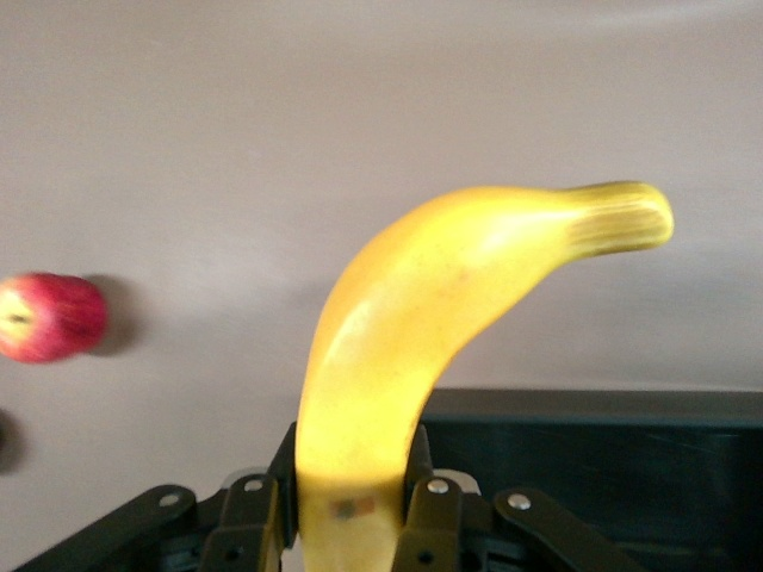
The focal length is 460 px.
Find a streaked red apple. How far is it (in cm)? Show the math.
Pixel: (48, 315)
Edges: (54, 274), (54, 361)
Size in pixels = 361 - 274 = 87 px
True size ≈ 6.4 cm
Depth = focal length * true size / size in pixels = 460 * 6.4 / 87 = 33.8 cm
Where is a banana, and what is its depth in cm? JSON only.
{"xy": [405, 323], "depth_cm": 11.6}
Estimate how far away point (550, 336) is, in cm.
34.4
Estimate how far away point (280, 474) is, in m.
0.127
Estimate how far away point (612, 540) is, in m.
0.339
